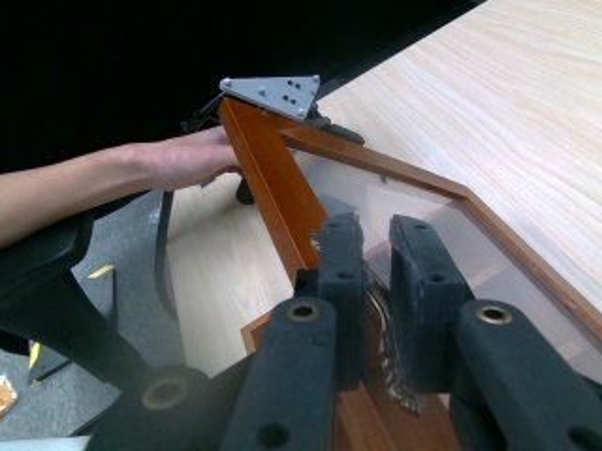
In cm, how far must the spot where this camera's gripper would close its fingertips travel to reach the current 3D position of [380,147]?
36.3

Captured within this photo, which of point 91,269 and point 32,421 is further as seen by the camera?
point 91,269

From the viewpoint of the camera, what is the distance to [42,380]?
1.45m

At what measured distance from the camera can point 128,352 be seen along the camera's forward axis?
0.58m

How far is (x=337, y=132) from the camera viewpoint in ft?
1.43

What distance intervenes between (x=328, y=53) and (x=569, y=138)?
1.450 ft

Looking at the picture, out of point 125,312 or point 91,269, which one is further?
point 91,269

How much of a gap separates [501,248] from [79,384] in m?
1.47

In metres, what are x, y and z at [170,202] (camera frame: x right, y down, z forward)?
(-0.167, -0.030, 0.544)

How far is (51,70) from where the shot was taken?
0.63 metres

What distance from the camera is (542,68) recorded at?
0.42 m

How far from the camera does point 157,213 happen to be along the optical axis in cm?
180.0

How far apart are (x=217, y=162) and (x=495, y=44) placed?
0.37m

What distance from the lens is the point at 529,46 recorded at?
1.486 feet

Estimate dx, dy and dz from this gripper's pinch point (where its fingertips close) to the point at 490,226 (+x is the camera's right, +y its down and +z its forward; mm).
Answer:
(121, -6, 181)

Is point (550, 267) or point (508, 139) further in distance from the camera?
point (508, 139)

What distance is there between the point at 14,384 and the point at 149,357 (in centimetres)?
54.4

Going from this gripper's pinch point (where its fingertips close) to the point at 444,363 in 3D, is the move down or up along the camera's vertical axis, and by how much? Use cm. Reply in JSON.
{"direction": "down", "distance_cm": 2.1}

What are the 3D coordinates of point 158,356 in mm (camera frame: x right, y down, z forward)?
(-442, 411, 1327)

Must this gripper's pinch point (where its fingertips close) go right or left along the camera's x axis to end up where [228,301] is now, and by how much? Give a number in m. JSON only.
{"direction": "left", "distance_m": 0.089}

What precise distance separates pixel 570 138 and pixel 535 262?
0.555 ft

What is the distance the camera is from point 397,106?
1.591ft

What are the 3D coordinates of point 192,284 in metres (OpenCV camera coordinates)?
(-0.113, 0.063, 0.446)

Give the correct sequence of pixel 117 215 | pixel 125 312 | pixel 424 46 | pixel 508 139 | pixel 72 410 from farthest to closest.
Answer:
pixel 117 215 → pixel 125 312 → pixel 72 410 → pixel 424 46 → pixel 508 139

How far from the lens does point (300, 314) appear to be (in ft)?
0.24

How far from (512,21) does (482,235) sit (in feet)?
1.18

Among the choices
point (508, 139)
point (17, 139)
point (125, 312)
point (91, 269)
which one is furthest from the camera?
point (91, 269)
